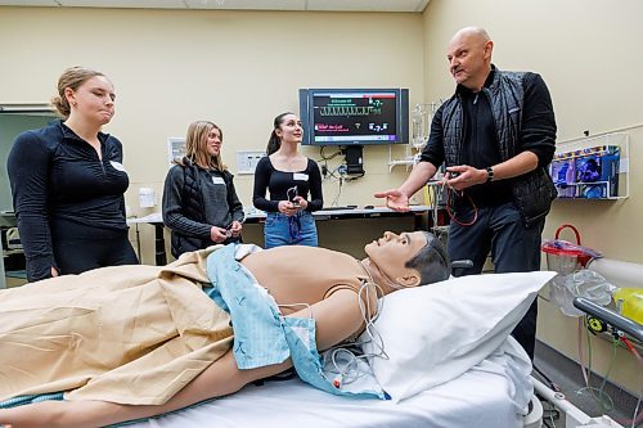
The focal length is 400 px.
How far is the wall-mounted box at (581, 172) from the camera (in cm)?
166.4
